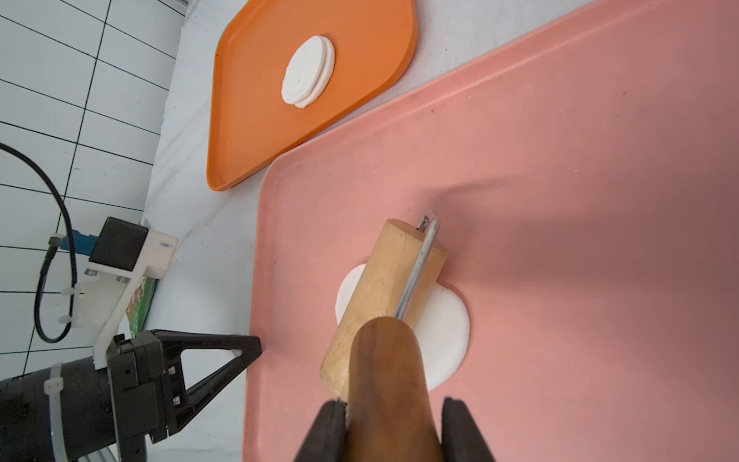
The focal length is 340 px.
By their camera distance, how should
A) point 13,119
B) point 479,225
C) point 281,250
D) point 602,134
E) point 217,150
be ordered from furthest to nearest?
point 13,119, point 217,150, point 281,250, point 479,225, point 602,134

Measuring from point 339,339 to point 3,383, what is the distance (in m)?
0.193

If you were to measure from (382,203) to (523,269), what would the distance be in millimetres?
106

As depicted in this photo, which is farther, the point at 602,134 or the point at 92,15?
the point at 92,15

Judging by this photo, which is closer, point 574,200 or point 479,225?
point 574,200

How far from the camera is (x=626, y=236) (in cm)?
14.3

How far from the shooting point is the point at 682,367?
124 millimetres

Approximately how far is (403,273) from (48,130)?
2.153ft

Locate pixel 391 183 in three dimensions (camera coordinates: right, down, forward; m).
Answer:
(0.017, -0.031, 0.238)

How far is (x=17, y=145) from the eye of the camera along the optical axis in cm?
54.0

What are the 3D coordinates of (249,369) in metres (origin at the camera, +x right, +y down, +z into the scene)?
(-0.099, 0.108, 0.301)

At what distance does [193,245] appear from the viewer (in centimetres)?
44.1

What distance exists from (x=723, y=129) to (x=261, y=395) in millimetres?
335

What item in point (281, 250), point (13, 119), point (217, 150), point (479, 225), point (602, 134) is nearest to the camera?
point (602, 134)

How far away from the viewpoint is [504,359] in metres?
0.171

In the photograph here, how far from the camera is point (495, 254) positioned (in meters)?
0.181

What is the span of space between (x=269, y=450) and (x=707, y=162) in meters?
0.326

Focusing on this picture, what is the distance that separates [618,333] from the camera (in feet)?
0.459

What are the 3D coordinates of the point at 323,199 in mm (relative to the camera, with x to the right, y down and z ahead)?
(-36, -24, 284)

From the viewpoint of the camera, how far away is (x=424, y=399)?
81 mm

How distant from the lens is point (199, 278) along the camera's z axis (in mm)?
415

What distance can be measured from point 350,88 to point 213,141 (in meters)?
0.229

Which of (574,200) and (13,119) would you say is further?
(13,119)
